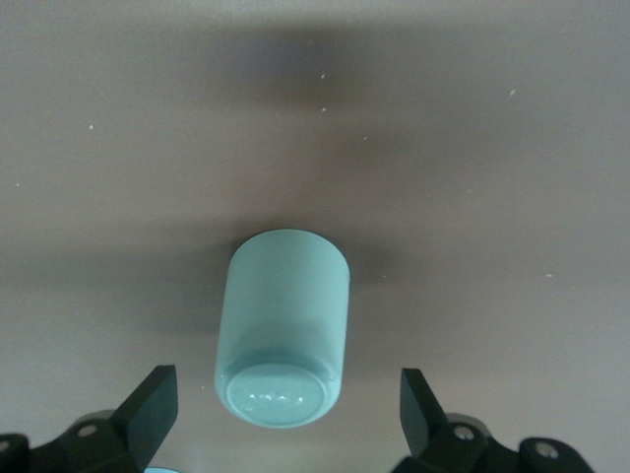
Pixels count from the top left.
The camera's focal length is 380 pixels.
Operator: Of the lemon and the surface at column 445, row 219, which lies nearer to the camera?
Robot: not in the image
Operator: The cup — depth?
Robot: 6.7 in
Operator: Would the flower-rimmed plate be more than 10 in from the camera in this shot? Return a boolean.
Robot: not in frame
